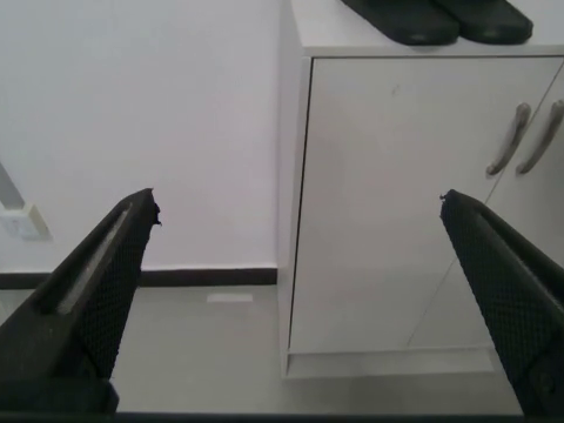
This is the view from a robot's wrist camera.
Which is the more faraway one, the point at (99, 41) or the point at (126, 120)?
The point at (126, 120)
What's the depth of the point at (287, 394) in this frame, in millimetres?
About 736 mm
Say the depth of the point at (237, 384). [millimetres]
About 740 mm
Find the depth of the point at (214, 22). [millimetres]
About 498 mm
